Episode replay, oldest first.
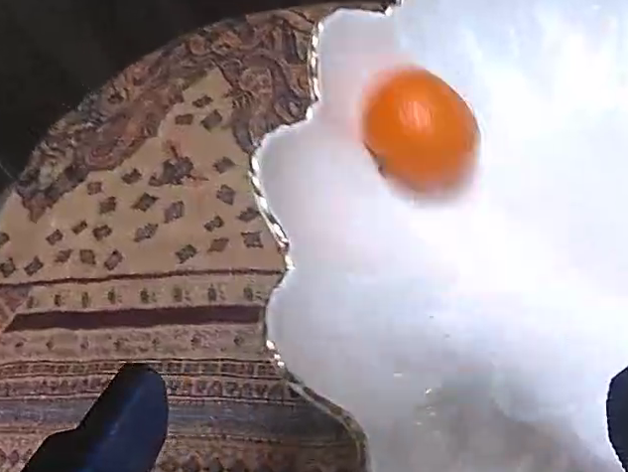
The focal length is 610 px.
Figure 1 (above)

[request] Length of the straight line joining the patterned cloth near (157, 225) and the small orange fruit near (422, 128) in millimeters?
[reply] About 131 mm.
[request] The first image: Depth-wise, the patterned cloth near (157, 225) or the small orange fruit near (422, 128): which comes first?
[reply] The small orange fruit is closest.
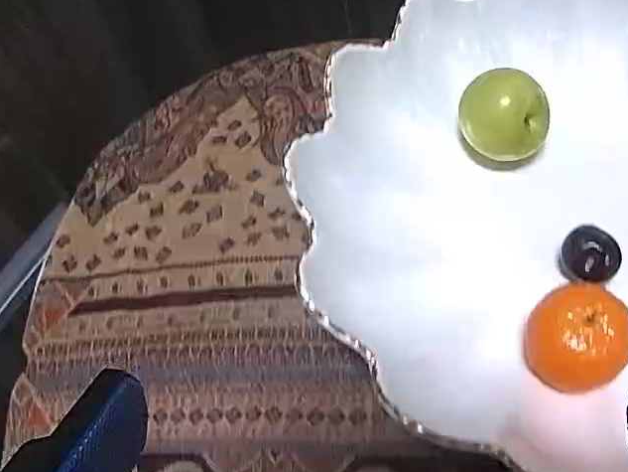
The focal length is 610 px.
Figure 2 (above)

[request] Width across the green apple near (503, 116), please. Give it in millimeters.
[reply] Best guess: 47 mm.
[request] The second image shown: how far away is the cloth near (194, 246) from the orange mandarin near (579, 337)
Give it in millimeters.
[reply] About 203 mm apart.
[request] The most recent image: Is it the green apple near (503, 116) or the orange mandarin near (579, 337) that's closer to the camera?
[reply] The orange mandarin is nearer.
